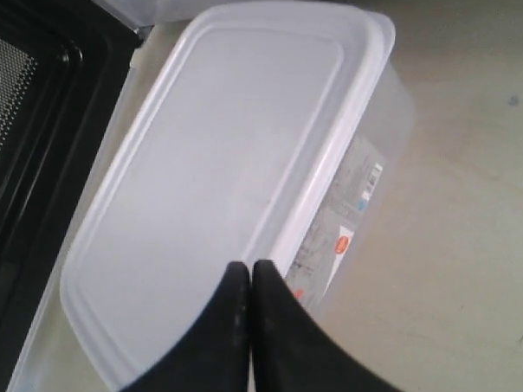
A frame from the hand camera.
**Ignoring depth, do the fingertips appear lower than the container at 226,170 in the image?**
yes

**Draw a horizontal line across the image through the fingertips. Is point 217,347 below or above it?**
below

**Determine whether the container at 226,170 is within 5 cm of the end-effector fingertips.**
no

